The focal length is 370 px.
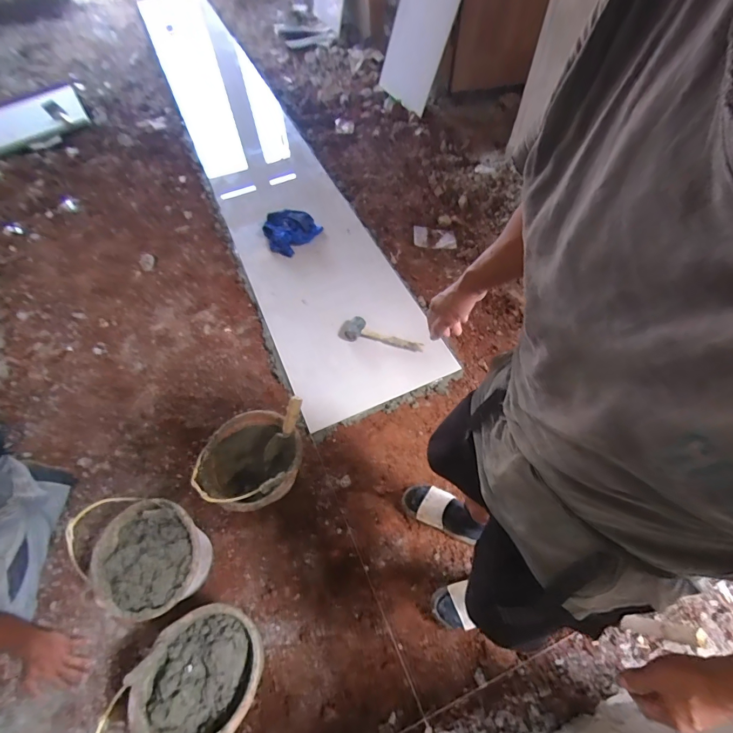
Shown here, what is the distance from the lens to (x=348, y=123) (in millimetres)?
2325

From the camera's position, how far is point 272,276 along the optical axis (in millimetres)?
1624

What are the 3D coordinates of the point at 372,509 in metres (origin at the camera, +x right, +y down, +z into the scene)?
(0.019, 0.442, 1.156)

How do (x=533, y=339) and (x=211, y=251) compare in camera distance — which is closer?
(x=533, y=339)

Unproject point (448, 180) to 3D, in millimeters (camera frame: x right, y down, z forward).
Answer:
(424, -960, 1929)

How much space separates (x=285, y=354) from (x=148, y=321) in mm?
686

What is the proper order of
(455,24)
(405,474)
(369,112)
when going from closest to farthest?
1. (405,474)
2. (455,24)
3. (369,112)

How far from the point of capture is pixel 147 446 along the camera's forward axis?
1.303 meters

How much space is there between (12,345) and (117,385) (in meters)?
0.560

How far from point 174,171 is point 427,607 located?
251.1cm

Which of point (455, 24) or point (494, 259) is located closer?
point (494, 259)

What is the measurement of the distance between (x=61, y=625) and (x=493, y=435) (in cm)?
132.3

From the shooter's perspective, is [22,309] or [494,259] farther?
[22,309]

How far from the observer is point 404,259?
65.06 inches

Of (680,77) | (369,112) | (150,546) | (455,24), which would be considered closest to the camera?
(680,77)

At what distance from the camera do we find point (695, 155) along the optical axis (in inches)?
6.67

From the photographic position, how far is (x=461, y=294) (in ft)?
1.929

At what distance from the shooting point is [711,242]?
0.551 feet

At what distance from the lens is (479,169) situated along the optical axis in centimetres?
199.2

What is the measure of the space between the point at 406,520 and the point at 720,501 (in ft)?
3.412

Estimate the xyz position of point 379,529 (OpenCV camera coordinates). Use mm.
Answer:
(38, 495, 1137)

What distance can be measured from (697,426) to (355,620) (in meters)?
1.079

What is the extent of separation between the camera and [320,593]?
106.8 centimetres
